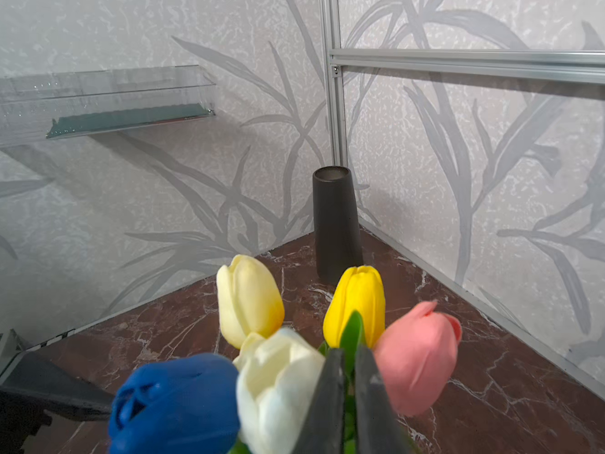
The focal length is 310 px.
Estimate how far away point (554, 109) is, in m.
0.404
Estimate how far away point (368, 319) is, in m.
0.111
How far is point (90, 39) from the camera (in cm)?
51.5
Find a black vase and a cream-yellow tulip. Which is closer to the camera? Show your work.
Black vase: at (337, 248), depth ≈ 58.2 cm
Cream-yellow tulip: at (249, 296), depth ≈ 15.0 cm
Comparison: 15.0 < 58.2
Closer: cream-yellow tulip
